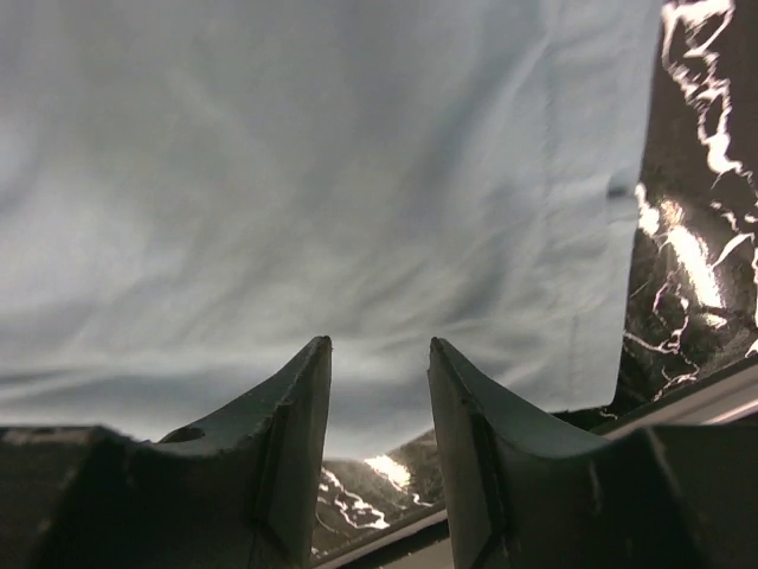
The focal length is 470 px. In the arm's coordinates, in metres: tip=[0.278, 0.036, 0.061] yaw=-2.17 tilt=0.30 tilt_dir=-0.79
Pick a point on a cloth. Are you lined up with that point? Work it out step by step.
Cloth: pixel (241, 180)
Where the gripper would land: (371, 266)
Gap right in the picture ≈ -0.046 m
Gap up in the picture ≈ 0.040 m
Picture right, in the arm's axes = (cos(yaw), sin(yaw)) = (cos(-2.17), sin(-2.17)) = (-0.564, -0.826)
Picture up, in the arm's axes = (-sin(yaw), cos(yaw)) = (0.826, -0.564)
Move = gap right × picture right + gap up × picture up = -0.046 × (-0.564, -0.826) + 0.040 × (0.826, -0.564) = (0.059, 0.015) m
Goal = tip + move = (0.278, 0.036) + (0.059, 0.015) = (0.337, 0.051) m
Length of the move = √(0.059² + 0.015²) = 0.061 m
Lined up (within 0.02 m)? 0.061 ≥ 0.02, so no
